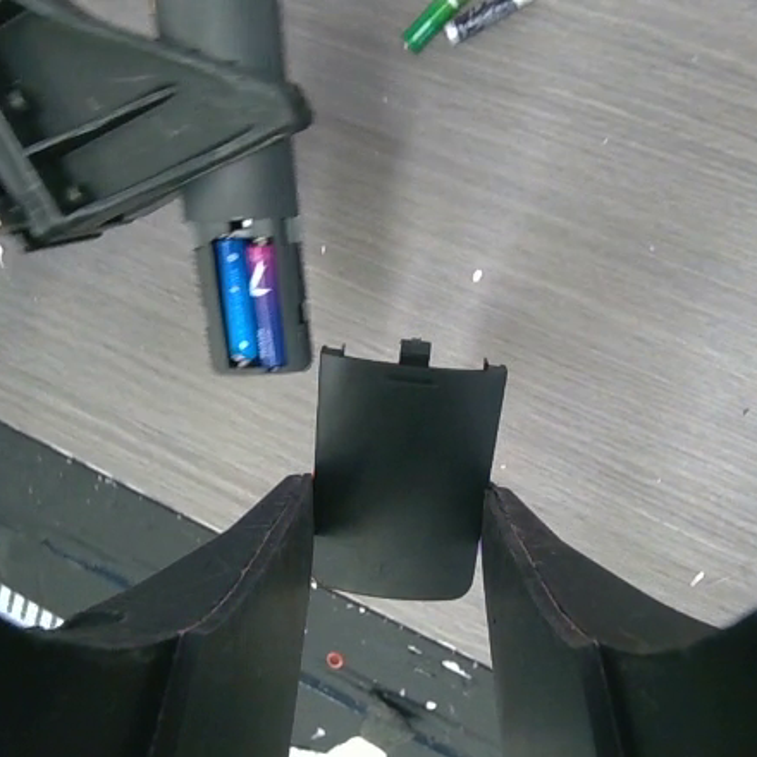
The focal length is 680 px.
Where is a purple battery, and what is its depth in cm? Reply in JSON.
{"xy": [260, 253], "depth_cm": 22.5}
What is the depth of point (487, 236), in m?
0.325
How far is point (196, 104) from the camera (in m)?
0.203
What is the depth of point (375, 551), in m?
0.153
